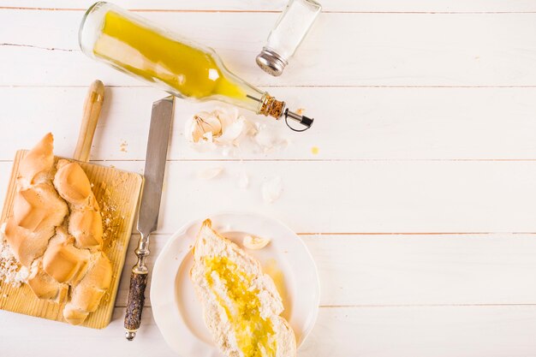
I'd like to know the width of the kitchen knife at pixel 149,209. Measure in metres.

Best guess: 0.024 m.

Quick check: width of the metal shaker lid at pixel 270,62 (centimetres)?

About 3.6 cm across.

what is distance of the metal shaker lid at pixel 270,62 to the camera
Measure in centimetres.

Roughly 72.8 cm.

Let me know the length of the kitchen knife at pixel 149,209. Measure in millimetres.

309 mm end to end.

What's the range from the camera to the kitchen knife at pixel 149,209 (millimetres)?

The camera is 743 mm from the kitchen knife at pixel 149,209.

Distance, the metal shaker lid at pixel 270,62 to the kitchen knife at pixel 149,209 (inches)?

Close to 9.4 in.

